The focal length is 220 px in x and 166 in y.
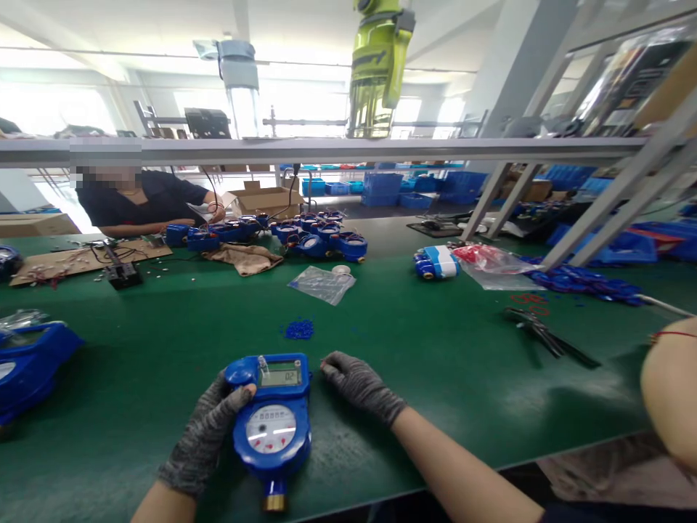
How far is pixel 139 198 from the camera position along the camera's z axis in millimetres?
900

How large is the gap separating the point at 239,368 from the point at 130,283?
2.048 feet

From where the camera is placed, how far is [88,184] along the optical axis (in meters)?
0.764

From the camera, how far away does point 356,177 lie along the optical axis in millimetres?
5324

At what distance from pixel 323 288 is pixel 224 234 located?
1.712 ft

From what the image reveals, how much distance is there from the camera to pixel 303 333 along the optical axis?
49.4cm

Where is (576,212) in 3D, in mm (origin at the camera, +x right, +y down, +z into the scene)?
(930, -272, 1135)

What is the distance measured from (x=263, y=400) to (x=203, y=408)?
2.85 inches

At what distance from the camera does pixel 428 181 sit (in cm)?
611.1

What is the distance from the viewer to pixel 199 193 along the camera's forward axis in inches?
41.92

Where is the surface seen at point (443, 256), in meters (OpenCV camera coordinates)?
(0.286, -0.019, 0.771)

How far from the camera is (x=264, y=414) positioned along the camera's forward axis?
0.266m

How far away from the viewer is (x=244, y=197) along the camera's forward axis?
8.552ft

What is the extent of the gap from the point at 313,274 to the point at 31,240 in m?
1.730

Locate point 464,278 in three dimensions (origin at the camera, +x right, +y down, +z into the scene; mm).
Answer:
(369, 73, 829)

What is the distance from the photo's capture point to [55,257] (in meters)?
0.700

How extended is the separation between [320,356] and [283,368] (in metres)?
0.147
